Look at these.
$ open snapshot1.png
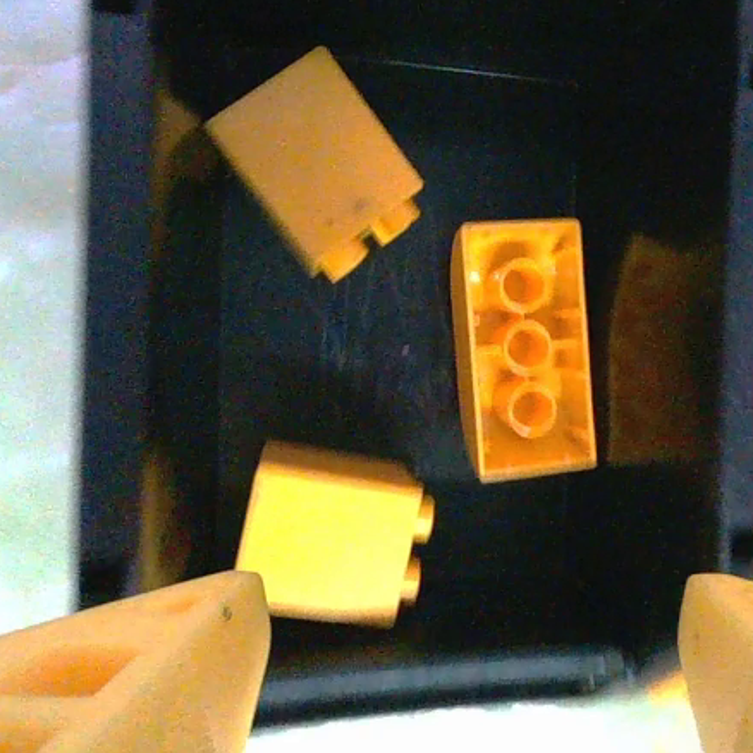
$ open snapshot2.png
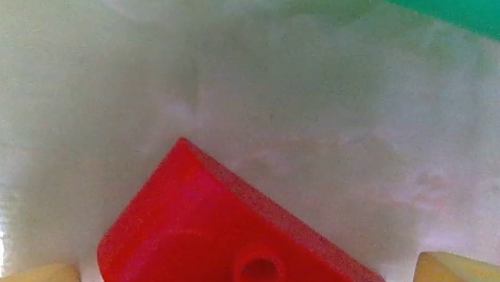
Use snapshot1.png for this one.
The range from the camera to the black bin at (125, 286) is 102 mm.
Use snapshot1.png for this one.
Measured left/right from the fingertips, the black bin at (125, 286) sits 54 mm left.
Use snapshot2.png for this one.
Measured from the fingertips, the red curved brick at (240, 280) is 20 mm away.
